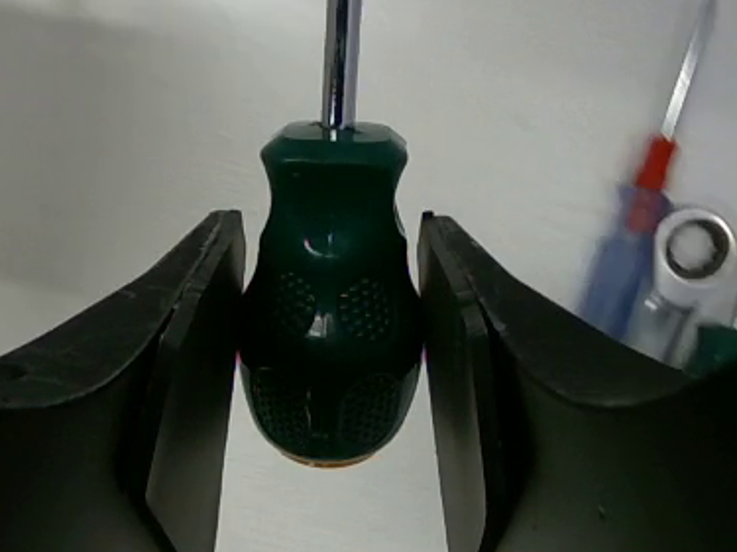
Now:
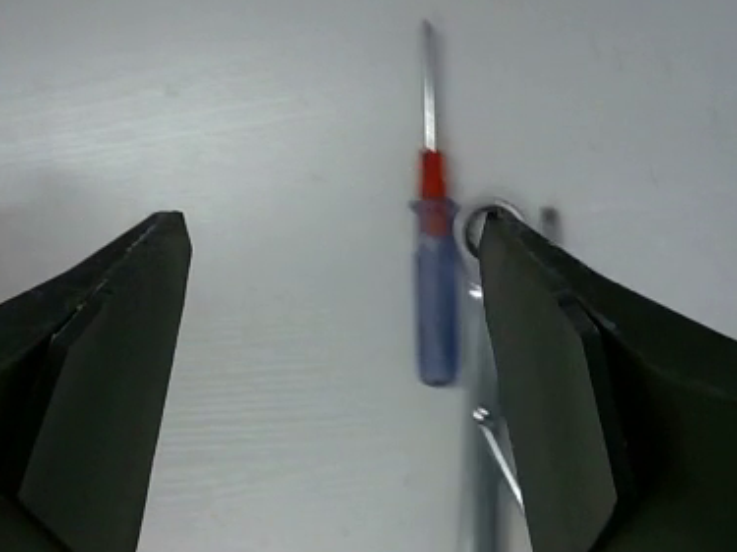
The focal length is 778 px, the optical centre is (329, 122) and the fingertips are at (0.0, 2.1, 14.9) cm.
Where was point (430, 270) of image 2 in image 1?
[617, 263]
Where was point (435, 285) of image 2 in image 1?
[616, 281]
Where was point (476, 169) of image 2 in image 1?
[702, 174]
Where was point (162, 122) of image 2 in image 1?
out of view
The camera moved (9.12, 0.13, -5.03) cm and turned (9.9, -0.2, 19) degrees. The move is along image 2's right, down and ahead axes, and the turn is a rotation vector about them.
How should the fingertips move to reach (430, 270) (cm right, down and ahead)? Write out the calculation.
Same point in image 1: (617, 263)
Lens distortion: small
Without the rotation = (617, 263) rotated by (-9.9, 0.2, -19) degrees = (685, 297)
Disparity in x = 685 − 430 = 255 px
Pixels from centre = 685 − 329 = 356 px
Depth = (focal length × move right − pixels from centre × move ahead) / disparity = (778 × 9.12 − 356 × (-5.03)) / 255 = (7095.36 − (-1790.68)) / 255 = 8886.04 / 255 = 34.8 cm
Right of the camera = (x − centre x) × depth / focal length = (430 − 329) × 34.8 / 778 = 4.5 cm
Down from the camera = (y − centre y) × depth / focal length = (270 − 122) × 34.8 / 778 = 6.6 cm
From the fingertips = (right, down, depth) − fingertips = (4.5, 6.6, 34.8) − (0.0, 2.1, 14.9) = (4.5, 4.5, 19.9) cm
Between the fingers? no
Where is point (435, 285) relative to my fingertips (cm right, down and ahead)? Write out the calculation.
Same point in image 1: (616, 281)
Lens distortion: small
Without the rotation = (616, 281) rotated by (-9.9, 0.2, -19) degrees = (691, 316)
Disparity in x = 691 − 435 = 256 px
Pixels from centre = 691 − 329 = 362 px
Depth = (focal length × move right − pixels from centre × move ahead) / disparity = (778 × 9.12 − 362 × (-5.03)) / 256 = (7095.36 − (-1820.86)) / 256 = 8916.22 / 256 = 34.8 cm
Right of the camera = (x − centre x) × depth / focal length = (435 − 329) × 34.8 / 778 = 4.7 cm
Down from the camera = (y − centre y) × depth / focal length = (285 − 122) × 34.8 / 778 = 7.3 cm
From the fingertips = (right, down, depth) − fingertips = (4.7, 7.3, 34.8) − (0.0, 2.1, 14.9) = (4.7, 5.2, 19.9) cm
Between the fingers? no
